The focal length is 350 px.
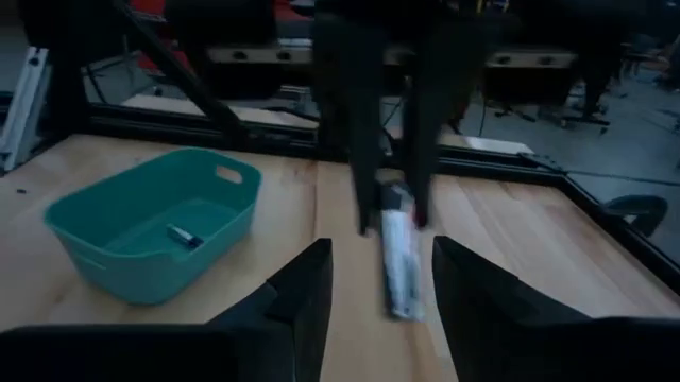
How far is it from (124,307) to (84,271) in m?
0.04

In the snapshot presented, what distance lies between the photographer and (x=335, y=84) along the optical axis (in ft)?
0.46

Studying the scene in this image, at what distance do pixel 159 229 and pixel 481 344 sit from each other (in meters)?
0.32

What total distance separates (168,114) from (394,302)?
51.3 cm

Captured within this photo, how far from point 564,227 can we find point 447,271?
0.45 metres

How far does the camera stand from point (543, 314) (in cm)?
5.9

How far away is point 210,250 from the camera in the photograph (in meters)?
0.28

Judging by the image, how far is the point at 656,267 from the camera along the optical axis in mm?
388

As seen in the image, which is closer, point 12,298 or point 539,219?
point 12,298

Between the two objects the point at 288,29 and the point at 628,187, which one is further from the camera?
the point at 628,187

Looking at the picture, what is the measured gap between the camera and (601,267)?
15.07 inches

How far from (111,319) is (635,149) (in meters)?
4.63

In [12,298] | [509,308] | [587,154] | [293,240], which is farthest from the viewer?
[587,154]

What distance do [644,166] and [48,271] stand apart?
13.646ft

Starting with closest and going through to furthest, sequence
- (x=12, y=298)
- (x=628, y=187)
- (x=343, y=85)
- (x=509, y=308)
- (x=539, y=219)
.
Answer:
(x=509, y=308), (x=343, y=85), (x=12, y=298), (x=539, y=219), (x=628, y=187)

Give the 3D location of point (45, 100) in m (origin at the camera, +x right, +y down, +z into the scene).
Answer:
(-0.358, -0.111, 0.410)

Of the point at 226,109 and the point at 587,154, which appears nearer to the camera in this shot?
the point at 226,109

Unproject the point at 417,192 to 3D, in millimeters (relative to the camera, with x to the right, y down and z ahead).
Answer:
(28, 0, 129)

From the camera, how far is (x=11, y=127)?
1.253 ft

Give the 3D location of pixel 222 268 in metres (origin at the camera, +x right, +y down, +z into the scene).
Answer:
(-0.105, 0.066, 0.299)

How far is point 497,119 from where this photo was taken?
371.7 centimetres

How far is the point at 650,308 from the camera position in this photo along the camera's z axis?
0.34 m

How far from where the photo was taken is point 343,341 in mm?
256
